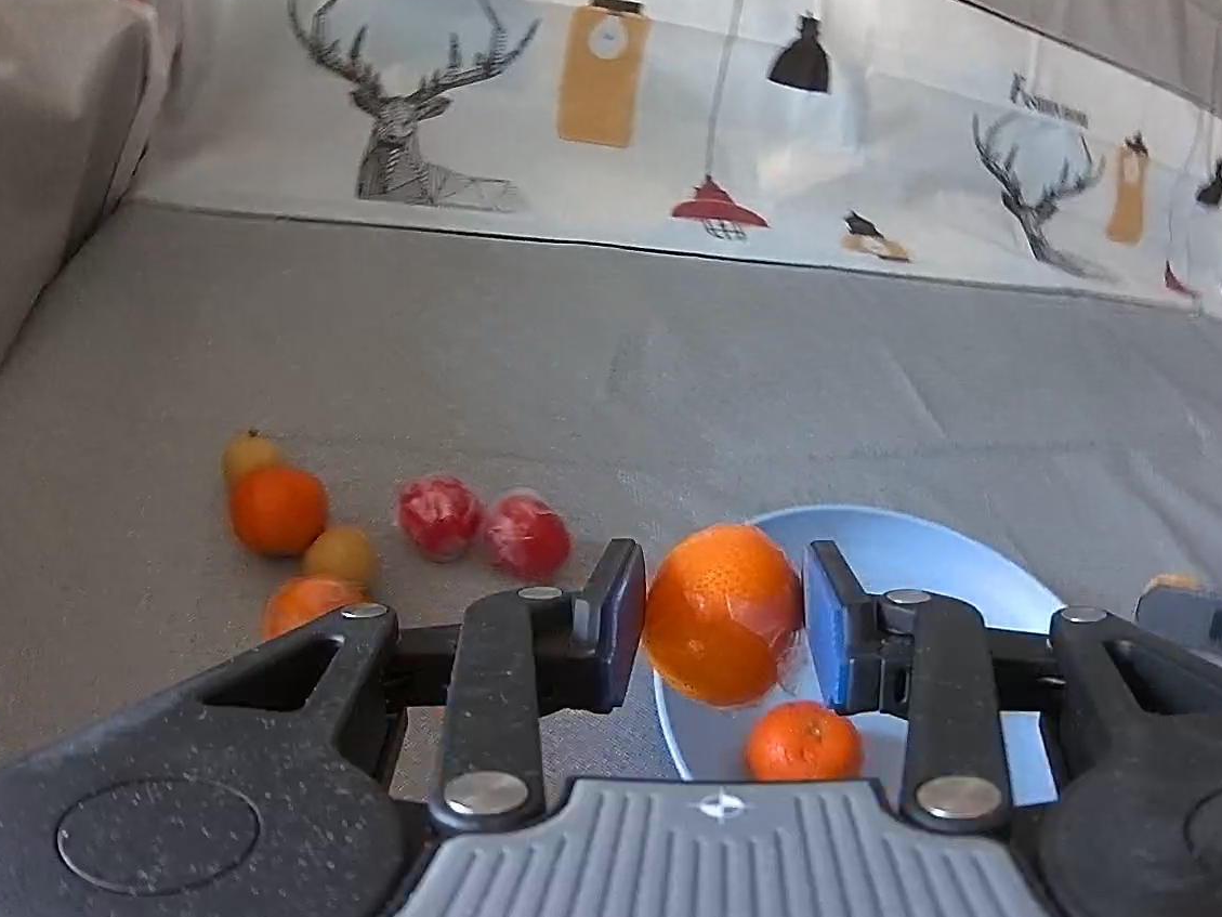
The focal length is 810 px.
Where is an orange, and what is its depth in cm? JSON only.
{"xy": [723, 623], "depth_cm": 13.6}
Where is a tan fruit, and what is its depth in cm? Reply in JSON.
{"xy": [344, 553], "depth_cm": 25.2}
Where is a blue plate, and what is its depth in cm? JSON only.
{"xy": [891, 549], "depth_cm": 34.9}
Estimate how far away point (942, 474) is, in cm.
43.6
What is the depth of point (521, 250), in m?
0.501
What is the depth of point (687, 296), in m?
0.516
